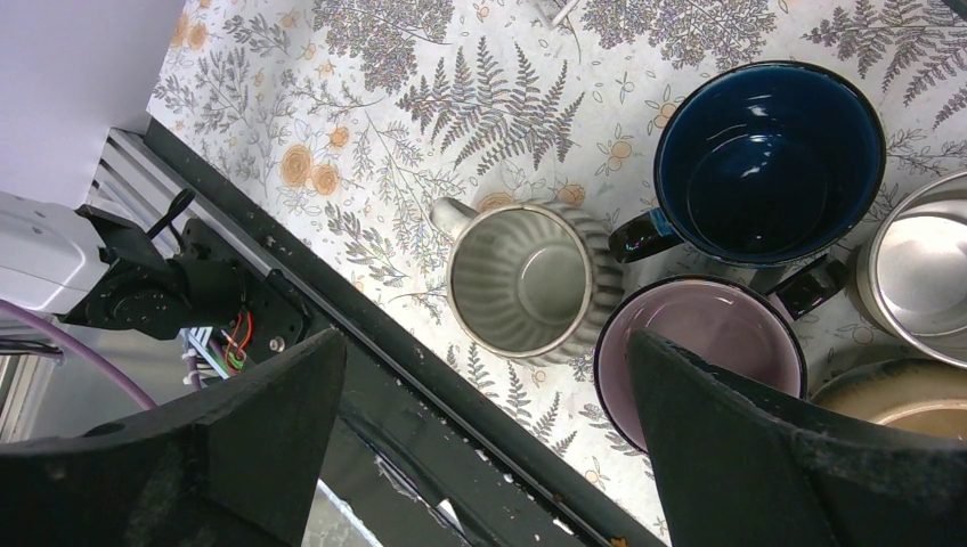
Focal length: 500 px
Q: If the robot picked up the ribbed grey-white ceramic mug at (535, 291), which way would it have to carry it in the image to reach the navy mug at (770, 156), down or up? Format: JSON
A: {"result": "up"}
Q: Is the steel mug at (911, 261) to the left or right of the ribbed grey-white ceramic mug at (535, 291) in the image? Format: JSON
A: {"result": "right"}
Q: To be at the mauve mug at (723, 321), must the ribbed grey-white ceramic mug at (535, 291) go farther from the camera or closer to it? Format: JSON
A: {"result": "closer"}
